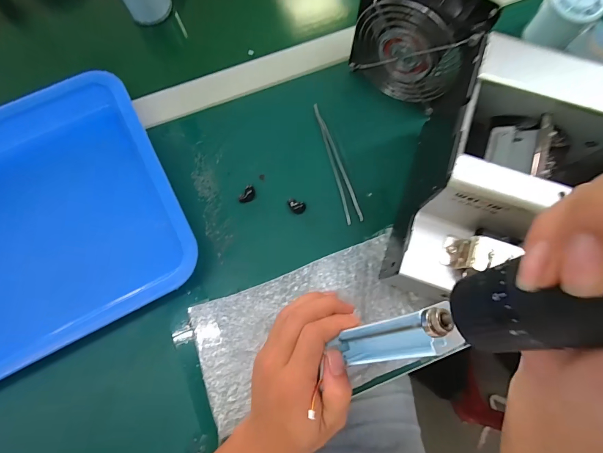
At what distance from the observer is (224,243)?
35.4 centimetres

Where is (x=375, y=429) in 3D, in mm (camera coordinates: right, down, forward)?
(101, 275, 454)

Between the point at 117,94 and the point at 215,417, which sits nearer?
the point at 215,417

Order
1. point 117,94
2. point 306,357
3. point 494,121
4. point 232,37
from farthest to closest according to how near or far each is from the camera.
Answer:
point 232,37
point 117,94
point 494,121
point 306,357

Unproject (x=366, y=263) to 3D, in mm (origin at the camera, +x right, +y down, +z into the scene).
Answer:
(67, 38, 344)

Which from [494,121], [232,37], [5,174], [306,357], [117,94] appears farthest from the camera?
[232,37]

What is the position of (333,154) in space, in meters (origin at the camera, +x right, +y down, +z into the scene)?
(0.035, -0.080, 0.371)

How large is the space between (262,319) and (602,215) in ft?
0.938

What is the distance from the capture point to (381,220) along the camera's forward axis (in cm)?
35.8

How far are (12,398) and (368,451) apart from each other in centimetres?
40.5

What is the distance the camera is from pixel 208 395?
0.315 metres

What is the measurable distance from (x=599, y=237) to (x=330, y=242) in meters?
0.273

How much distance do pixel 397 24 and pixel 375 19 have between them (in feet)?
0.072

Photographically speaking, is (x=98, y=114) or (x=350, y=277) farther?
(x=98, y=114)

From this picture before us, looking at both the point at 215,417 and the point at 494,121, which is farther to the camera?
the point at 215,417

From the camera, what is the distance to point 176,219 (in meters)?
0.326

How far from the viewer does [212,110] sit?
38.2 centimetres

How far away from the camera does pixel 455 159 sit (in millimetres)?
220

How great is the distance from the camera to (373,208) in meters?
0.361

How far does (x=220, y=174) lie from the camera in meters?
0.372

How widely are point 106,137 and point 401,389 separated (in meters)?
0.559

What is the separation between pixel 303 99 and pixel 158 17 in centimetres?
22.8

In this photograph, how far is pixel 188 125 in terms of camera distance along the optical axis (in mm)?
384
